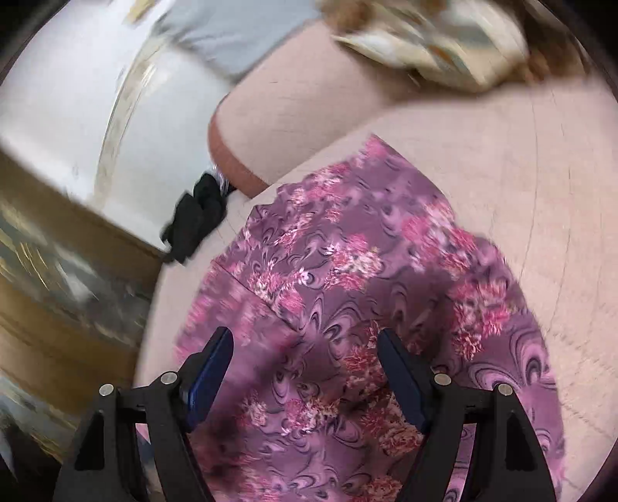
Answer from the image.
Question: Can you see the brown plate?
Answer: No.

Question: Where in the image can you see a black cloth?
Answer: (197, 220)

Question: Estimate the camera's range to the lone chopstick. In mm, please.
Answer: Lone chopstick not visible.

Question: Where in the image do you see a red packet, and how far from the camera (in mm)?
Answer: No red packet visible.

